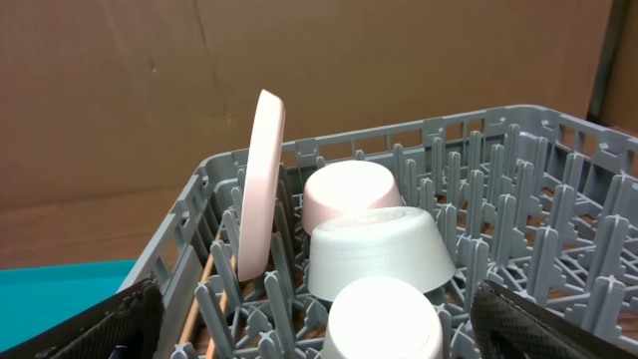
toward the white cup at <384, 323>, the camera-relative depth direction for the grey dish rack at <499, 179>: closer
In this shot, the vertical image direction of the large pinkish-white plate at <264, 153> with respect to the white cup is up.
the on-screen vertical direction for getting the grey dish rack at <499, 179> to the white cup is down
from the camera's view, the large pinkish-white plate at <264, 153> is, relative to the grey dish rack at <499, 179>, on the left.
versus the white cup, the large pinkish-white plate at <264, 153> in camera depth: farther
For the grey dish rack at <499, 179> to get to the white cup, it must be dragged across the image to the left.
